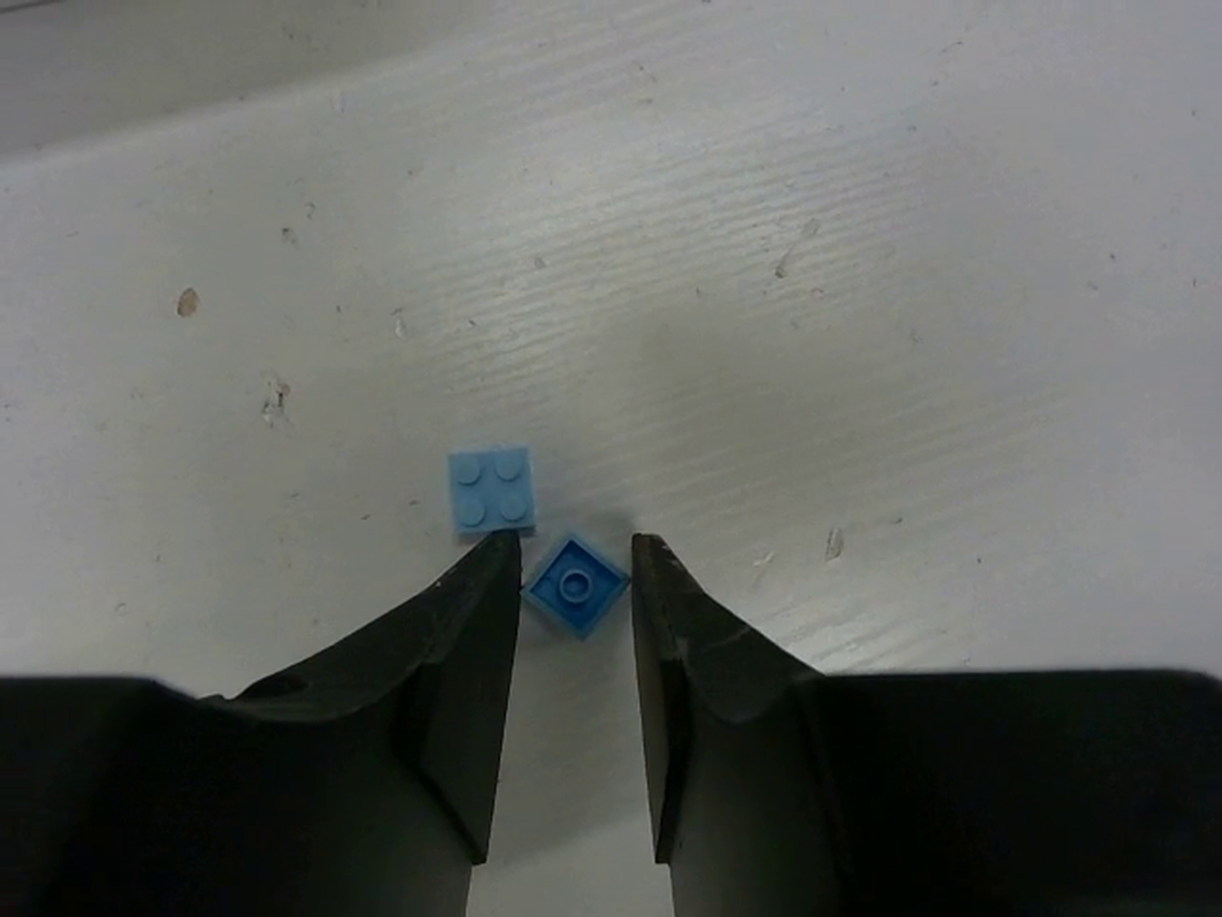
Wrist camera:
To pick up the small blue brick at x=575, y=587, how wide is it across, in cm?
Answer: 1.6 centimeters
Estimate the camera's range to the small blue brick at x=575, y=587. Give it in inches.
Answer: 6.1 inches
